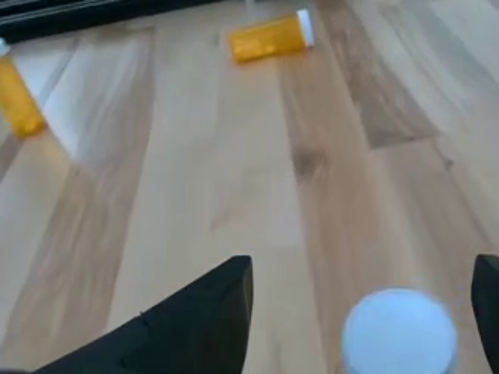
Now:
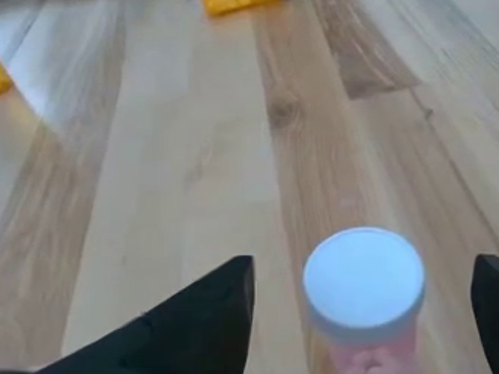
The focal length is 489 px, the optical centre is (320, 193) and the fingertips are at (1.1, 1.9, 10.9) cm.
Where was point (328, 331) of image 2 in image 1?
out of view
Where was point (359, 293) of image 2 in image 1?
[393, 357]
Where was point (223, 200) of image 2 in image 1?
[250, 245]
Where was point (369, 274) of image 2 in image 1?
[402, 336]
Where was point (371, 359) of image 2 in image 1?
out of view
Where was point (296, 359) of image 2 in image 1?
out of view
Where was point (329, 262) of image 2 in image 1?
[367, 325]
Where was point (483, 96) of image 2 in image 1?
out of view
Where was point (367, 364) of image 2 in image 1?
out of view
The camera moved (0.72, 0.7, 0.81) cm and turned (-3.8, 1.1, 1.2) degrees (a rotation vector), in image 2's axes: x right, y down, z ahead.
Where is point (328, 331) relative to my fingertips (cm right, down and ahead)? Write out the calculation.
In image 1: out of view, so can't triangulate
Estimated depth ≈ 10.7 cm
Right of the camera = (x − centre x) × depth ÷ focal length = (328 − 320) × 10.7 ÷ 489 = 0.2 cm
Down from the camera = (y − centre y) × depth ÷ focal length = (331 − 193) × 10.7 ÷ 489 = 3.0 cm
Offset = (right, down, depth) − fingertips = (0.2, 3.0, 10.7) − (1.1, 1.9, 10.9) = (-0.9, 1.1, -0.2) cm
Between the fingers? maybe
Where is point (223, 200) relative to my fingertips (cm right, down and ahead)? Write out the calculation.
In image 1: (250, 245)
Lens distortion: small
Without the rotation = (250, 245) rotated by (3.8, -1.1, -1.2) degrees = (242, 214)
Shift in x = 242 − 223 = 19 px
Pixels from centre = 242 − 320 = -78 px
Depth = (focal length × move right − pixels from centre × move ahead) ÷ shift = (489 × 0.72 − (-78) × 0.81) ÷ 19 = (352.08 − (-63.18)) ÷ 19 = 415.26 ÷ 19 = 21.9 cm
Right of the camera = (x − centre x) × depth ÷ focal length = (223 − 320) × 21.9 ÷ 489 = -4.3 cm
Down from the camera = (y − centre y) × depth ÷ focal length = (200 − 193) × 21.9 ÷ 489 = 0.3 cm
Offset = (right, down, depth) − fingertips = (-4.3, 0.3, 21.9) − (1.1, 1.9, 10.9) = (-5.4, -1.6, 11.0) cm
Between the fingers? no
